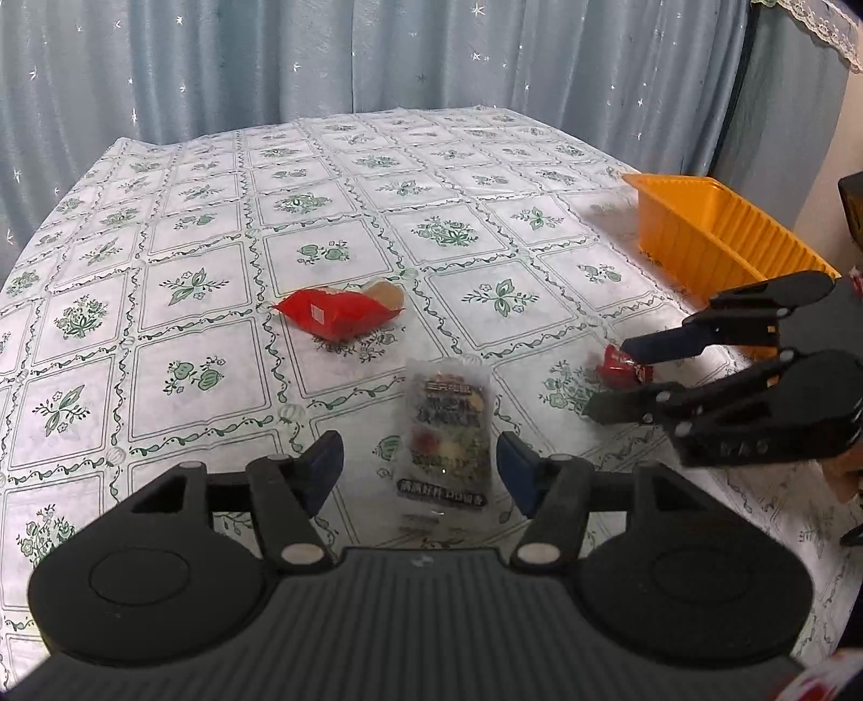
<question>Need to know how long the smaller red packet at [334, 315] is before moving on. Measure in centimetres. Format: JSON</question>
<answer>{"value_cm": 6.6}</answer>
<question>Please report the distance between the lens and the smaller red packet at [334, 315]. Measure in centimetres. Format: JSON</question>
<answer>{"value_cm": 20.8}</answer>
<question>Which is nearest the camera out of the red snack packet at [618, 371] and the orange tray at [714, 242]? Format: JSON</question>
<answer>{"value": "red snack packet"}</answer>
